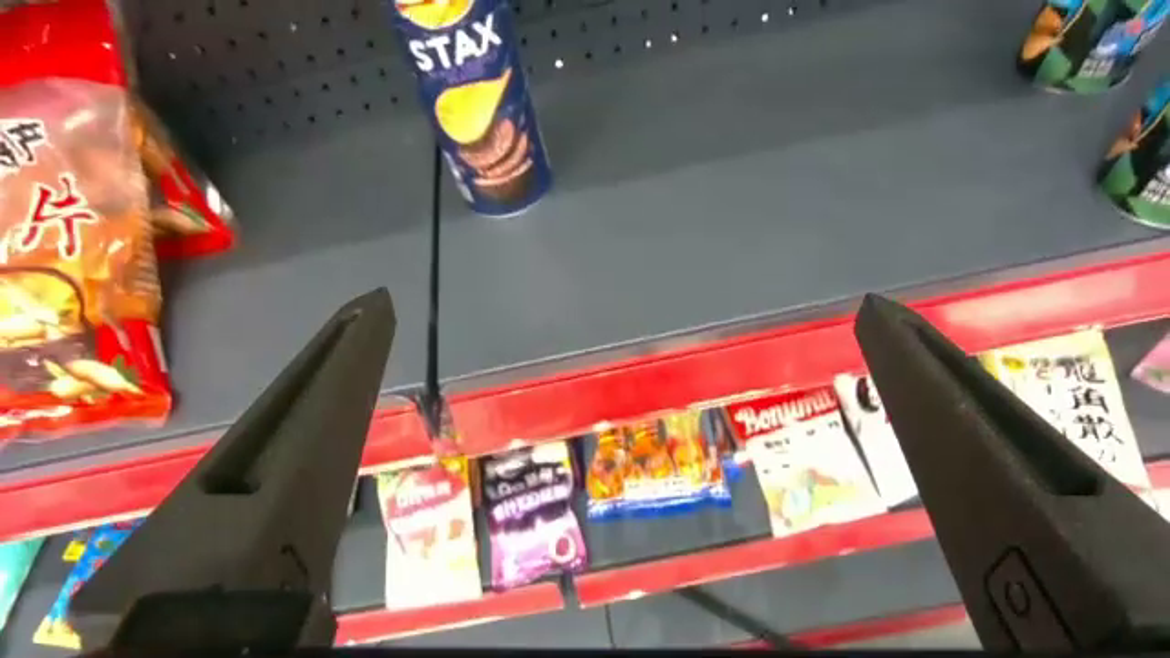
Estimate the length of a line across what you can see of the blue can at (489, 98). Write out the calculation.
True size ≈ 5.9 cm
Edge pixels: (429, 113), (527, 90)
Size in the image = √((527 - 429)² + (113 - 90)²) = 101 px
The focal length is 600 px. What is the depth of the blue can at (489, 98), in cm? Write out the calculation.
Depth = focal length × true size / size in the image = 600 × 5.9 / 101 = 35.0 cm
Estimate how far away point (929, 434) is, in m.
0.101
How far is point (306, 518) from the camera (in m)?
0.085
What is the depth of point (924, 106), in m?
0.402
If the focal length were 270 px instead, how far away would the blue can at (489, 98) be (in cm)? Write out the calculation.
Depth = focal length × true size / size in the image = 270 × 5.9 / 101 = 15.8 cm
